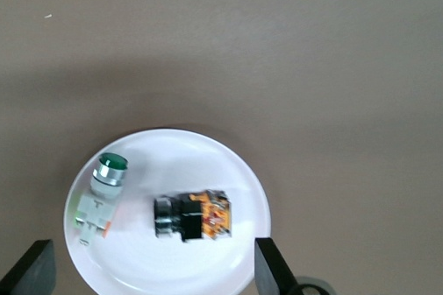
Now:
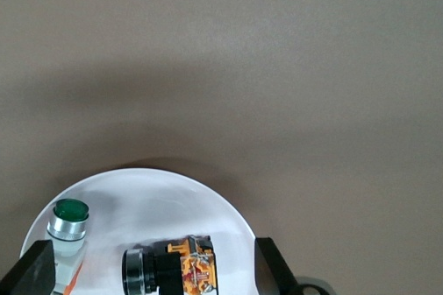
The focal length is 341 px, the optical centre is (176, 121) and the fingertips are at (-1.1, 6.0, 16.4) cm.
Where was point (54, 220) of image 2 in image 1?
[101, 167]
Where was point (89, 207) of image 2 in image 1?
[128, 160]
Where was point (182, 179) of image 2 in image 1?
[207, 141]
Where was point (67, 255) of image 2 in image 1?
[109, 197]
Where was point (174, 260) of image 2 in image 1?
[196, 206]
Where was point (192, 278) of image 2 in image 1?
[210, 222]
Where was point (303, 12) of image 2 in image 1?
[313, 11]
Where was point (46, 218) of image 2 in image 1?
[91, 169]
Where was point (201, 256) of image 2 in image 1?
[219, 204]
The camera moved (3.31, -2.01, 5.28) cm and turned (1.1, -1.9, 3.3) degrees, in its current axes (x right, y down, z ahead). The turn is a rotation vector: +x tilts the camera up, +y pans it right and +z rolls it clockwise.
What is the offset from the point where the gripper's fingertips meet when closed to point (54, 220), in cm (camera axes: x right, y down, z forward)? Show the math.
Match in image 1: (101, 167)
Lens distortion: small
With the camera's turn undone = (101, 167) rotated by (-1.1, 1.9, -3.3) degrees = (116, 177)
Disparity in x = 116 - 54 = 62 px
Pixels from centre = 116 - 176 = -60 px
Depth = (focal length * move right - pixels from centre * move ahead) / disparity = (341 * 3.31 - (-60) * 5.28) / 62 = (1128.71 - (-316.8)) / 62 = 1445.51 / 62 = 23.3 cm
Right of the camera = (x - centre x) * depth / focal length = (54 - 176) * 23.3 / 341 = -8.3 cm
Down from the camera = (y - centre y) * depth / focal length = (220 - 121) * 23.3 / 341 = 6.8 cm
From the fingertips = (right, down, depth) - fingertips = (-8.3, 6.8, 23.3) - (-1.1, 6.0, 16.4) = (-7.2, 0.8, 6.9) cm
Would closing now pinch that exact spot? no
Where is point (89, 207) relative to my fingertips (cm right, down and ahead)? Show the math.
Match in image 1: (128, 160)
Lens distortion: small
With the camera's turn undone = (128, 160) rotated by (-1.1, 1.9, -3.3) degrees = (142, 169)
Disparity in x = 142 - 89 = 53 px
Pixels from centre = 142 - 176 = -34 px
Depth = (focal length * move right - pixels from centre * move ahead) / disparity = (341 * 3.31 - (-34) * 5.28) / 53 = (1128.71 - (-179.52)) / 53 = 1308.23 / 53 = 24.7 cm
Right of the camera = (x - centre x) * depth / focal length = (89 - 176) * 24.7 / 341 = -6.3 cm
Down from the camera = (y - centre y) * depth / focal length = (207 - 121) * 24.7 / 341 = 6.2 cm
From the fingertips = (right, down, depth) - fingertips = (-6.3, 6.2, 24.7) - (-1.1, 6.0, 16.4) = (-5.2, 0.2, 8.3) cm
Would closing now pinch that exact spot? no
